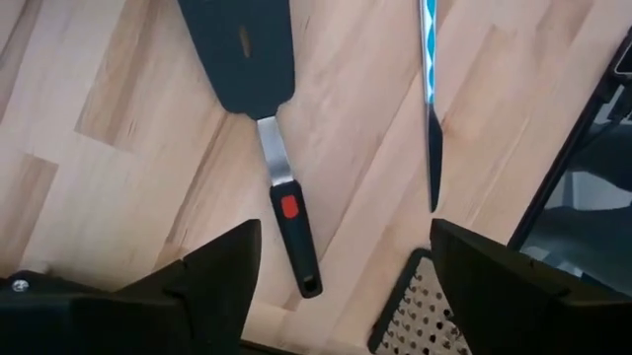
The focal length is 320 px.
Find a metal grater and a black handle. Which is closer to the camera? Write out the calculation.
Metal grater: pixel (416, 329), depth ≈ 29.9 cm
Black handle: pixel (286, 192), depth ≈ 25.8 cm
Comparison: 25.8 < 29.9
Answer: black handle
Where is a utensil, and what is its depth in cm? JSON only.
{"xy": [240, 29], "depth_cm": 23.0}
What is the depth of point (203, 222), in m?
0.274
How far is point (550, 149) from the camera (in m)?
0.346
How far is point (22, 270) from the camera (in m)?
0.235
